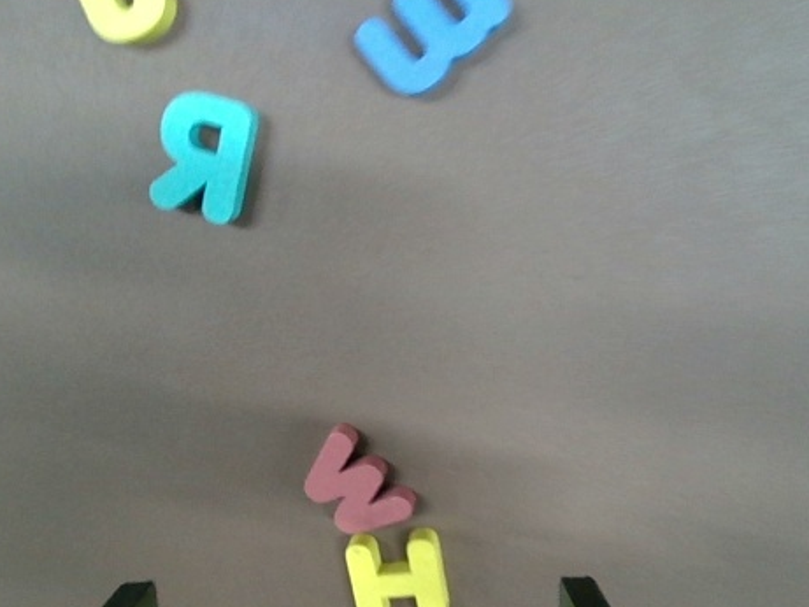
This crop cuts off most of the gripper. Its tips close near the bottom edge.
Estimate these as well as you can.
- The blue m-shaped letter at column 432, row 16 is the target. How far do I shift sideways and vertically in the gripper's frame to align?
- 2 centimetres right, then 14 centimetres up.
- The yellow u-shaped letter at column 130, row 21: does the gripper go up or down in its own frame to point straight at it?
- Up.
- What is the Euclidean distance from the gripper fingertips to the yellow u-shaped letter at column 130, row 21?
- Approximately 16 centimetres.
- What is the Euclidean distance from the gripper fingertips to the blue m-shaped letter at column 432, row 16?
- Approximately 14 centimetres.
